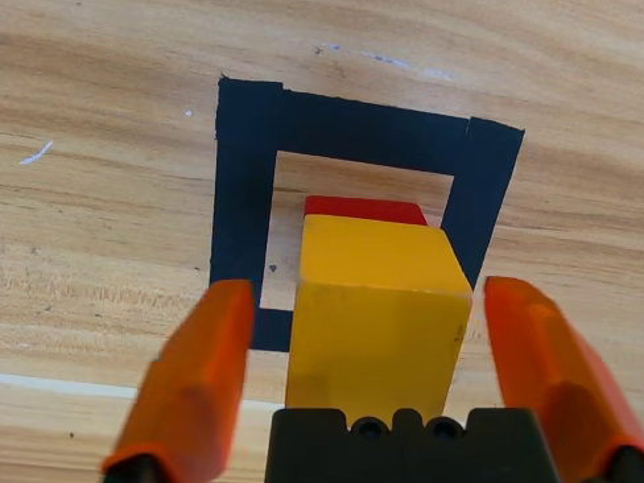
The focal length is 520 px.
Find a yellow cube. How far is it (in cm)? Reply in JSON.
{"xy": [375, 314], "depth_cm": 11.2}
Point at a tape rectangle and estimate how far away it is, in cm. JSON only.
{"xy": [236, 177], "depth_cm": 17.8}
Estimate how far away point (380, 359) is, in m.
0.12
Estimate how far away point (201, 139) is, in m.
0.17
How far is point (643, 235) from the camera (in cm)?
19.6
